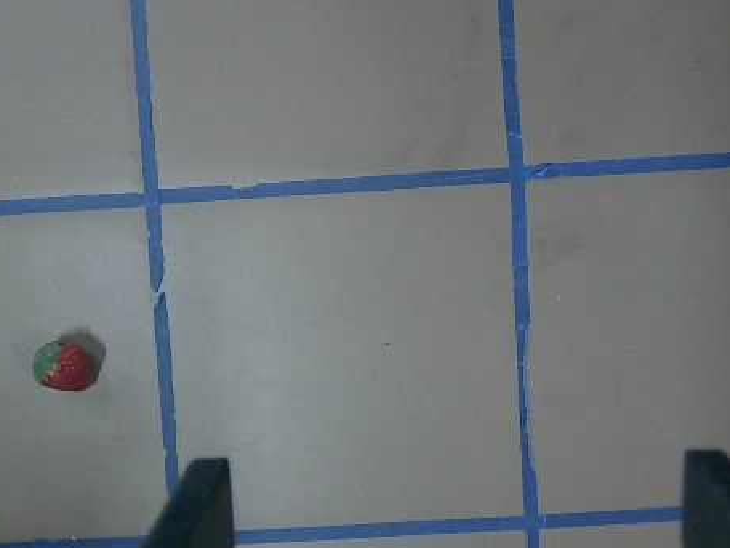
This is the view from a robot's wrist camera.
the red strawberry ahead of fingertips along the approach axis ... 30.6 centimeters
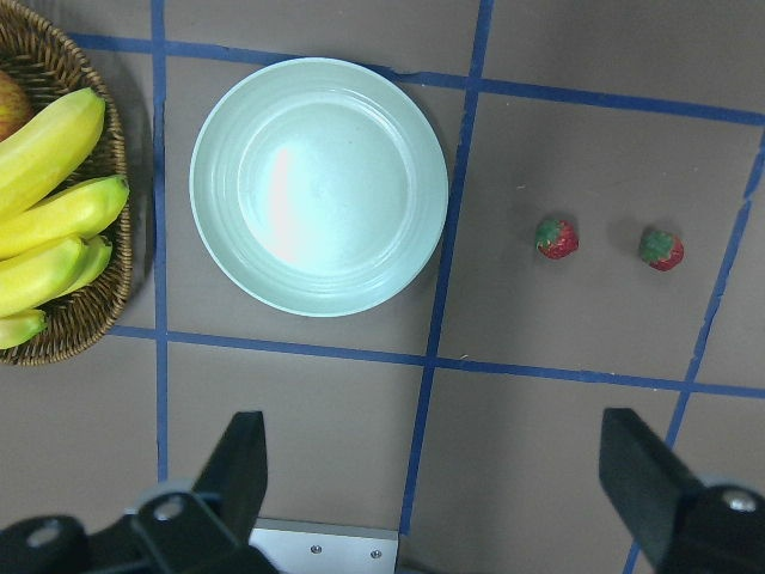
the plate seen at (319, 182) ahead of fingertips along the approach axis ... 30.0 centimeters
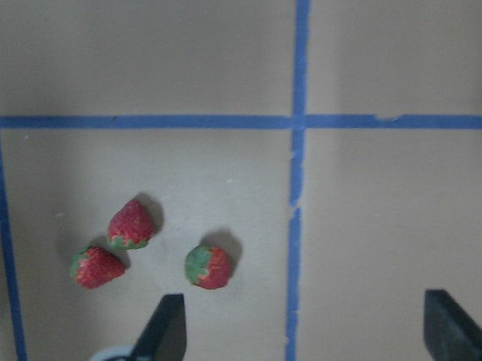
the red strawberry seen at (95, 267) ahead of fingertips along the approach axis ... 12.6 centimeters
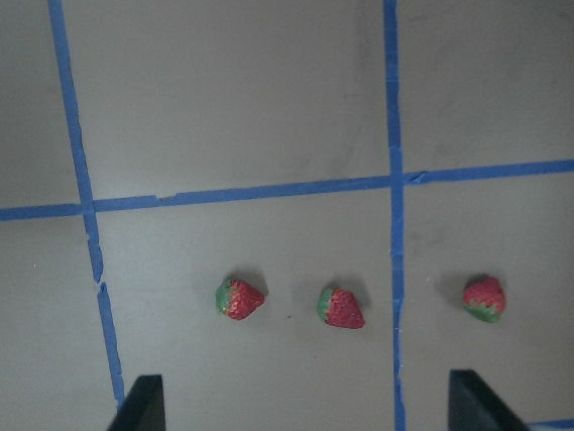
the red strawberry seen at (484, 300) ahead of fingertips along the approach axis ... 20.4 centimeters
